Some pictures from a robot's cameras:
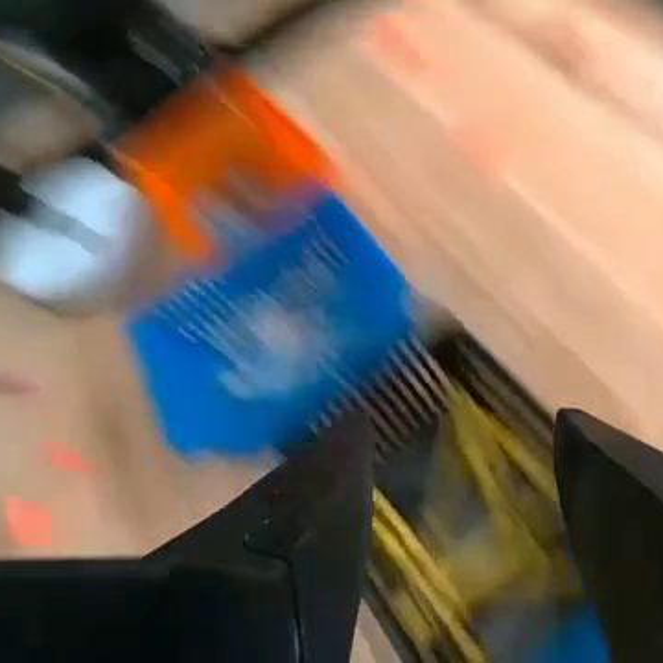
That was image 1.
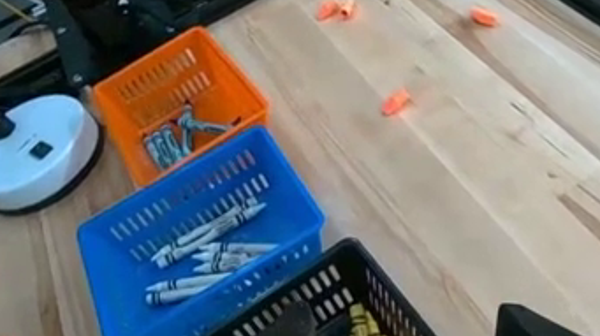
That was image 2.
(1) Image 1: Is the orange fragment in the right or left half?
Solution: left
